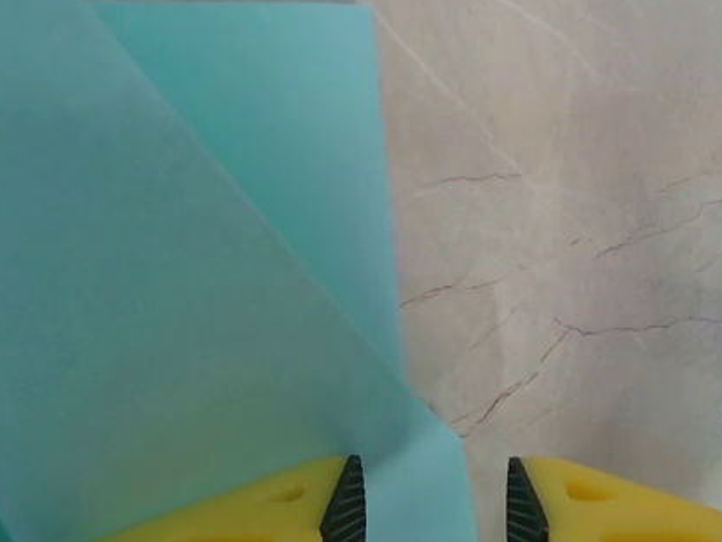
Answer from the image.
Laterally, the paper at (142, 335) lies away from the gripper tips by 3.2 centimetres left.
